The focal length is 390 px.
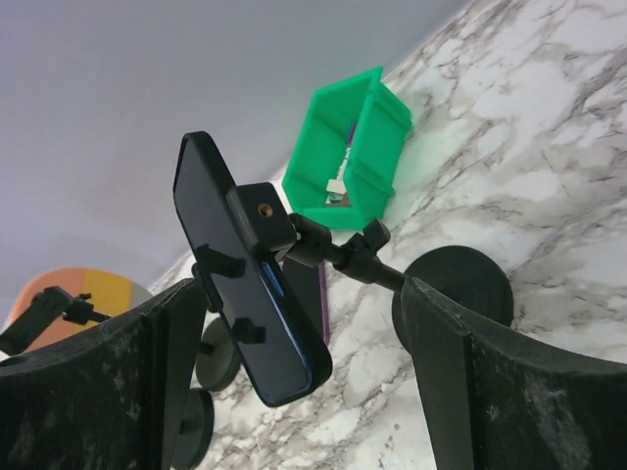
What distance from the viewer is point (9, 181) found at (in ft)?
2.016

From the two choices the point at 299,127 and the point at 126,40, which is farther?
the point at 299,127

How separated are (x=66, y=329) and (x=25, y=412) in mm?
607

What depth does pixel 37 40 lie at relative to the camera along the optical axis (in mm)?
458

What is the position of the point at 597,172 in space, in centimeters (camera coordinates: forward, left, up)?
(30.5, -22.5, 5.2)

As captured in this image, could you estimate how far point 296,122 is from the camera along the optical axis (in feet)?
1.979

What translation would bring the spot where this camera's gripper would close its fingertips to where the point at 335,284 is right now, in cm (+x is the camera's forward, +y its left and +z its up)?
(31.9, -2.9, -3.7)

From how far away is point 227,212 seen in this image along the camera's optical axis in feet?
0.615

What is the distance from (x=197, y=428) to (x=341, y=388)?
0.835 ft

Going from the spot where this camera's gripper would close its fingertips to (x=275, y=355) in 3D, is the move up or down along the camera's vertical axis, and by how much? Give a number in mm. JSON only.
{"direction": "down", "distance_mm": 38}

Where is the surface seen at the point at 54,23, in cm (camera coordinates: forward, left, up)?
(44.5, 30.8, 25.2)

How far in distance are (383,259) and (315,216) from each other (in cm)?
10.2

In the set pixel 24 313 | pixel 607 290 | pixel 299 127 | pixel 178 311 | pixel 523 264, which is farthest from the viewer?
pixel 299 127

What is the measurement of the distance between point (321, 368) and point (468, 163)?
12.04 inches

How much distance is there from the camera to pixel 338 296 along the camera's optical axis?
45.6 cm

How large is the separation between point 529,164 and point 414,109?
179 mm

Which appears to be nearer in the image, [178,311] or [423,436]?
[178,311]

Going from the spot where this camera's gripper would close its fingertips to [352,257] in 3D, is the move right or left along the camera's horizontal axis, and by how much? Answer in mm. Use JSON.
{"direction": "right", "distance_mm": 29}

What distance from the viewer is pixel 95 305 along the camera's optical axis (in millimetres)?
624

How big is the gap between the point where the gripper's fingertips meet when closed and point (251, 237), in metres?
0.042

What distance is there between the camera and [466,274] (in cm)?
33.3

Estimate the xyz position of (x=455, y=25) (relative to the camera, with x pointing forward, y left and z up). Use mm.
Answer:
(487, -178, 272)

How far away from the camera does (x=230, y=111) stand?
1.871 ft

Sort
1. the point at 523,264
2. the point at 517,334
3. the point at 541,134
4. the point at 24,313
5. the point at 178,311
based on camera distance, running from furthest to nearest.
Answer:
the point at 24,313, the point at 541,134, the point at 523,264, the point at 178,311, the point at 517,334

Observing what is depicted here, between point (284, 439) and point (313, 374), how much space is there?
318 millimetres

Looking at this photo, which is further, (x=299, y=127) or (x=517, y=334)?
(x=299, y=127)

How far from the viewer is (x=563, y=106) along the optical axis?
345 mm
